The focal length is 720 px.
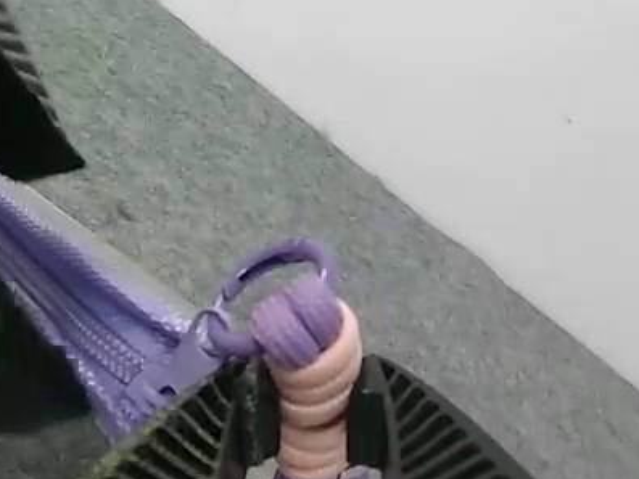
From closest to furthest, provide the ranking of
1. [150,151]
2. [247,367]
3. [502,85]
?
[247,367], [150,151], [502,85]

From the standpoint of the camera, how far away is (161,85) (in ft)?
1.605

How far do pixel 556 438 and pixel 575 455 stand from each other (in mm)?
18

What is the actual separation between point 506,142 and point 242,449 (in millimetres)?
452

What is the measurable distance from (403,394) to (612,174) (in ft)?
1.480

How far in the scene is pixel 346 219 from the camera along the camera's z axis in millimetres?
509

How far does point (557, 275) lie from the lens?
0.567 m

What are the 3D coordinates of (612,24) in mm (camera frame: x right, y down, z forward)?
(190, -140, 461)

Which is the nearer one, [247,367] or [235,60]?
[247,367]

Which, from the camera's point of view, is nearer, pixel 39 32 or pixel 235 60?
pixel 39 32

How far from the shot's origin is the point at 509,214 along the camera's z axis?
21.78 inches

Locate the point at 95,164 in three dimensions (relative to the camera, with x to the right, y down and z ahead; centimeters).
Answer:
(-12.3, -4.1, 40.9)

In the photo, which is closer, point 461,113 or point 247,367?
point 247,367

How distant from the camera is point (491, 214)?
55.8cm

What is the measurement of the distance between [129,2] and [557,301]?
1.309ft

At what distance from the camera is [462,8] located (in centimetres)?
48.7

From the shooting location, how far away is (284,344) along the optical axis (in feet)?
0.377

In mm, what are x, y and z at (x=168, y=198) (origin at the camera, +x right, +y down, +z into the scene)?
(-87, -24, 423)

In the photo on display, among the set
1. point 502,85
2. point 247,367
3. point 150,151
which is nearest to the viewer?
point 247,367

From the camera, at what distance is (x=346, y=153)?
56.9 centimetres

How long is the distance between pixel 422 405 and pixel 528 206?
462mm

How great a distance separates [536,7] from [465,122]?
0.095m

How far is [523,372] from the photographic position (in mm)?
511
